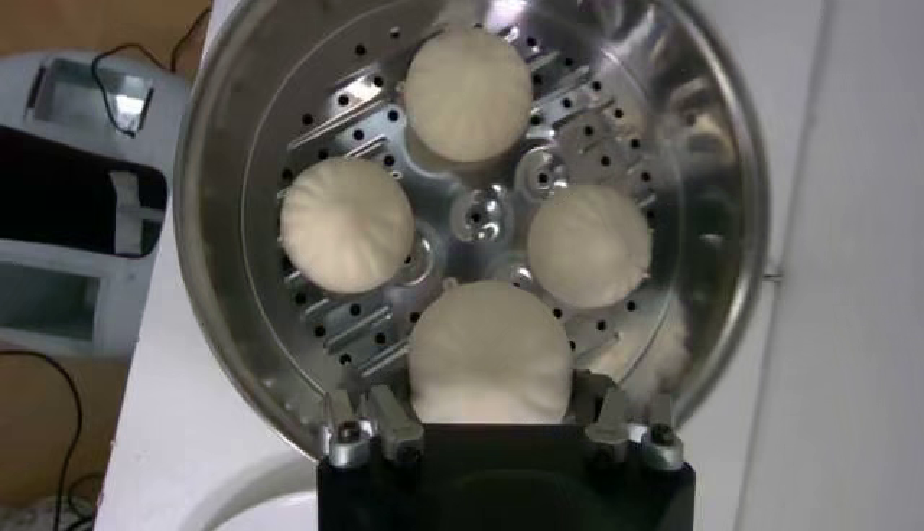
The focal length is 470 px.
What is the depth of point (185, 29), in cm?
110.0
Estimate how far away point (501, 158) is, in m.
0.304
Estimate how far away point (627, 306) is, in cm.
31.5
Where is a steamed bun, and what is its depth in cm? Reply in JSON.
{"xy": [348, 217], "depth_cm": 24.4}
